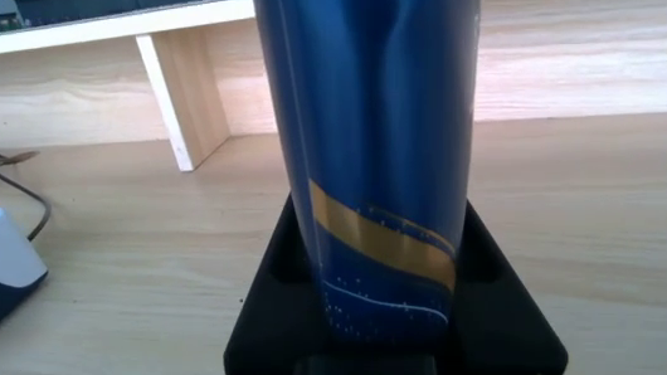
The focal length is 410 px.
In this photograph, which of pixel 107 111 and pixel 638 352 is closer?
pixel 638 352

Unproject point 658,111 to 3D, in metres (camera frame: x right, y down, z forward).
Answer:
(0.312, -0.073, 0.386)

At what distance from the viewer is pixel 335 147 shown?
0.055 m

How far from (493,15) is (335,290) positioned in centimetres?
38.4

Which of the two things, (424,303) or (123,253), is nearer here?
(424,303)

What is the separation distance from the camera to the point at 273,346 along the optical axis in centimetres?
6.9

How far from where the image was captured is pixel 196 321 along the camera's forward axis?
0.247 m

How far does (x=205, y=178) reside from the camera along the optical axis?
0.420m

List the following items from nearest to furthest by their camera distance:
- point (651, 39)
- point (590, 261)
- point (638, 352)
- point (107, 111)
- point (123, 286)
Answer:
point (638, 352)
point (590, 261)
point (123, 286)
point (651, 39)
point (107, 111)

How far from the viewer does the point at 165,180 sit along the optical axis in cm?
43.4

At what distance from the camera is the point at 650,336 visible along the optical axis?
19.7cm

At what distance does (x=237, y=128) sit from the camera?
19.90 inches

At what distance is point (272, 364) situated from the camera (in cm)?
6.8

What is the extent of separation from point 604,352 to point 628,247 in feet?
0.282

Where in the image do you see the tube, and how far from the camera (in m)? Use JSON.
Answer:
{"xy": [369, 137], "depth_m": 0.053}

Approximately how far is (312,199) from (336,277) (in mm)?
13

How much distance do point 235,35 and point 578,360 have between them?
41.1cm

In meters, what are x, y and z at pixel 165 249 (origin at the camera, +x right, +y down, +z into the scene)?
(-0.127, 0.047, 0.319)
